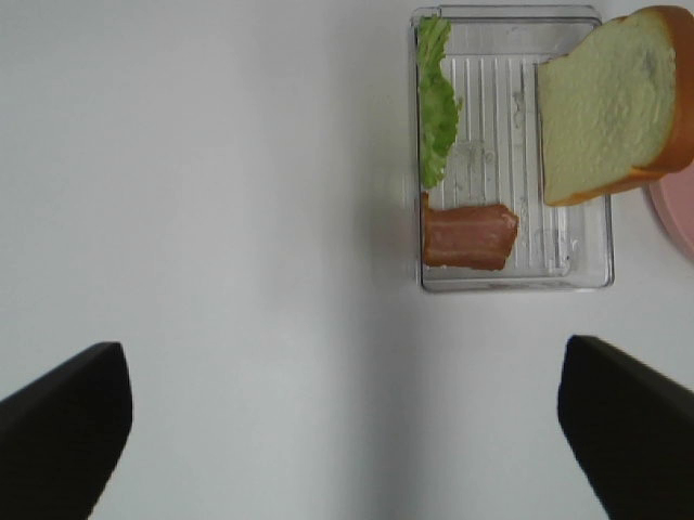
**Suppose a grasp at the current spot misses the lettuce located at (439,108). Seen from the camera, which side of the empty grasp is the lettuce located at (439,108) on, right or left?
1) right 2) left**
1

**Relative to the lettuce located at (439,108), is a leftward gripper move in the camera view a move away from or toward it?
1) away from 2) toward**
1

